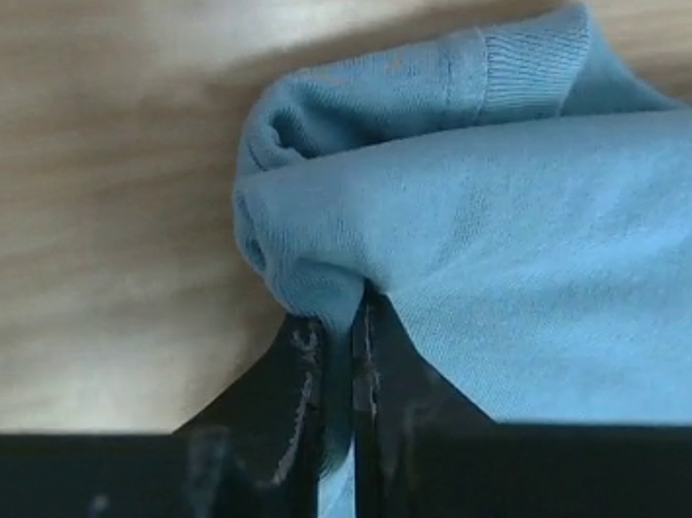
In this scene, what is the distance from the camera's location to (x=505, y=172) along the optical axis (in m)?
0.143

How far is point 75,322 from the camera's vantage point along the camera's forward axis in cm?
13.4

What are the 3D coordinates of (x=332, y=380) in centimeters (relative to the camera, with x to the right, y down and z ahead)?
(-0.2, 1.5, 9.9)

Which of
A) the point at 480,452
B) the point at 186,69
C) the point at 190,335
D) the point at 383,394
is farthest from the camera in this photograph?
the point at 190,335

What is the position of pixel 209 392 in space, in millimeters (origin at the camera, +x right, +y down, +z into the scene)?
(-27, 27, 157)

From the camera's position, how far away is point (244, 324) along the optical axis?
150 millimetres

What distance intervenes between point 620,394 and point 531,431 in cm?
19.2

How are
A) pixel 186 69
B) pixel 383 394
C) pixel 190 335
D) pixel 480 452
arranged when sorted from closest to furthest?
1. pixel 480 452
2. pixel 383 394
3. pixel 186 69
4. pixel 190 335

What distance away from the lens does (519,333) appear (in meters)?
0.178

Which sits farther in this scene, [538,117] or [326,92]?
[538,117]

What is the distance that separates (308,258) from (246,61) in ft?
0.114

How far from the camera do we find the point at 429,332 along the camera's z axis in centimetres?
16.4

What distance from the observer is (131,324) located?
13.9 cm

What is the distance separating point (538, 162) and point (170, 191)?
0.069 meters

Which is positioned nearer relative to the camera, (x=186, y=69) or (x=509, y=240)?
(x=186, y=69)

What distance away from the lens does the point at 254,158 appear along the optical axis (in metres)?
0.127

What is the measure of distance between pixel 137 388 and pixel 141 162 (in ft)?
0.160

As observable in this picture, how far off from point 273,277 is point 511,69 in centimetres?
5.6

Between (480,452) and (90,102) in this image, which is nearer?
(480,452)

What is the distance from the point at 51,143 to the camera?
114 mm

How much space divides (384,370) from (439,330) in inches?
2.59

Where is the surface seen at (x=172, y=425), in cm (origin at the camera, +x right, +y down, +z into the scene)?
(-3.5, 3.4, 15.8)

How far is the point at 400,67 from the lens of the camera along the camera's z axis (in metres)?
0.128
